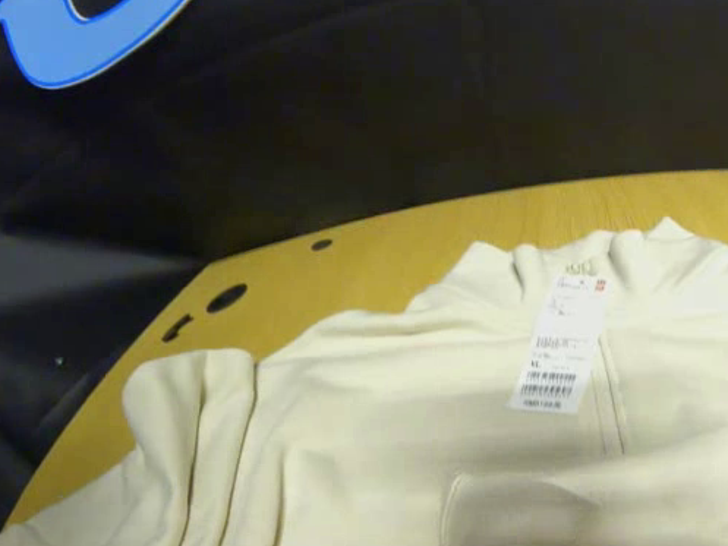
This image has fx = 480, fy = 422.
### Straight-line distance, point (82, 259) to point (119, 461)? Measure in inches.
17.2

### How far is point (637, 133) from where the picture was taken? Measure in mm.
412

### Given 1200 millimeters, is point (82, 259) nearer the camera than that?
Yes.

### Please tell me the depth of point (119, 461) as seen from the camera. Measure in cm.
33.8

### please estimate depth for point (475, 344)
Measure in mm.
274

